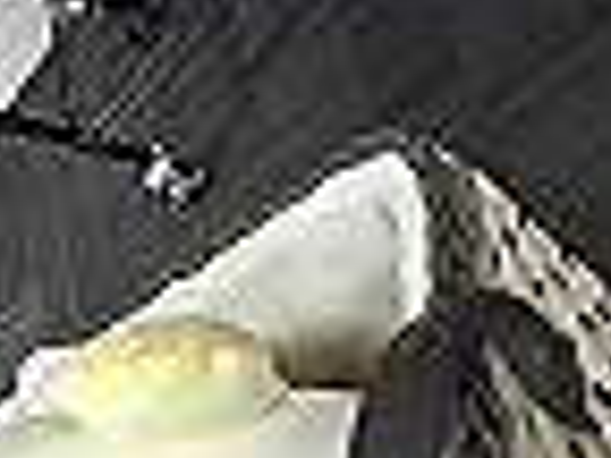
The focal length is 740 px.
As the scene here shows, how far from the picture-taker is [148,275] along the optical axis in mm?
1267

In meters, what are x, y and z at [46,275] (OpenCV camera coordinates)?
(-0.543, 0.098, 1.526)

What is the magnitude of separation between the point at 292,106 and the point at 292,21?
12.9 centimetres

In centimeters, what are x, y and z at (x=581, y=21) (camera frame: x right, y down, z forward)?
(27.9, -20.9, 79.1)

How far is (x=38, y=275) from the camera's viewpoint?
155.1 centimetres

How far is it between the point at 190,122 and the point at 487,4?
548 mm

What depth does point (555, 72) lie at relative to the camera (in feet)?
2.629

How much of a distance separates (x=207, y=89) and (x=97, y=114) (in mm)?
343

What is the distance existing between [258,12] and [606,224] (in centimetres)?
65.3

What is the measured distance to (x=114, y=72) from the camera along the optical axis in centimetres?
146.4

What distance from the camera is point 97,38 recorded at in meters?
1.473

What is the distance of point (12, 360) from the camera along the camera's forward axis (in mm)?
1589

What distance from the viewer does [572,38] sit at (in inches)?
31.25

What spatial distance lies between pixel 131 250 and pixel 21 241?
45.3cm

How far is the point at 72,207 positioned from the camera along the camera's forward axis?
1488 millimetres

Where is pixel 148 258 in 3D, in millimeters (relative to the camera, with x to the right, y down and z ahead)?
(-272, 52, 1271)

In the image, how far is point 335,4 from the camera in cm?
105.3
